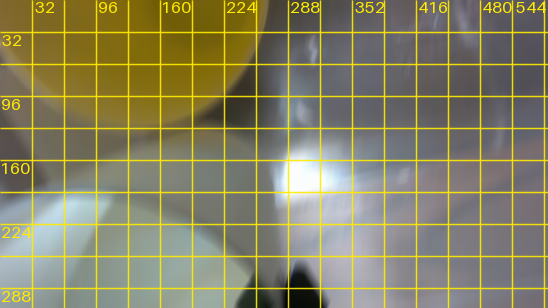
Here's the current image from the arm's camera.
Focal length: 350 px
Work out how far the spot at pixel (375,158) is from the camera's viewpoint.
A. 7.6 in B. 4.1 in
A
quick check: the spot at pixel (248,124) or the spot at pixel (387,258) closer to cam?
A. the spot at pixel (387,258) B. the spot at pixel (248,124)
B
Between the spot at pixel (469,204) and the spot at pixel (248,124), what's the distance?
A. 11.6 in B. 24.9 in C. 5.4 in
C
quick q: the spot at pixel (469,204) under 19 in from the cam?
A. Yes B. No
A
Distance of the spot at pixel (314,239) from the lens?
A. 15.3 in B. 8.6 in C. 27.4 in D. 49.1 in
B
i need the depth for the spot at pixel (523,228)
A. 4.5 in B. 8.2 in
B
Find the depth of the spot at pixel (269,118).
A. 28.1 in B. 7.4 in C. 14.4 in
B
